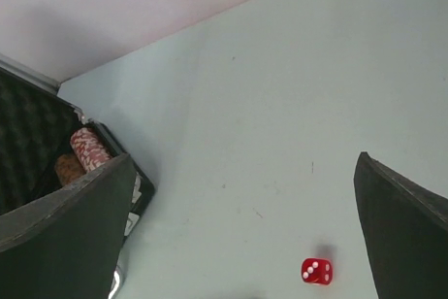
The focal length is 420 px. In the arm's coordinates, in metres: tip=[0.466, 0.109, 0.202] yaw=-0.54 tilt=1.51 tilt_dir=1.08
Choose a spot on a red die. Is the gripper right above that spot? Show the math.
Red die: at (316, 268)
Spot straight below the gripper: (434, 270)
Error right in the image ≈ -0.078 m
Error up in the image ≈ 0.012 m
Image right, in the arm's axes = (cos(yaw), sin(yaw)) = (cos(-0.54), sin(-0.54)) = (0.858, -0.514)
Image up, in the arm's axes = (-sin(yaw), cos(yaw)) = (0.514, 0.858)
Move = error right × image right + error up × image up = -0.078 × (0.858, -0.514) + 0.012 × (0.514, 0.858) = (-0.061, 0.050) m
Goal = tip + move = (0.466, 0.109) + (-0.061, 0.050) = (0.405, 0.159) m
Distance to move = √((-0.061)² + 0.050²) = 0.079 m
Lined up (within 0.02 m)? 0.079 ≥ 0.02, so no
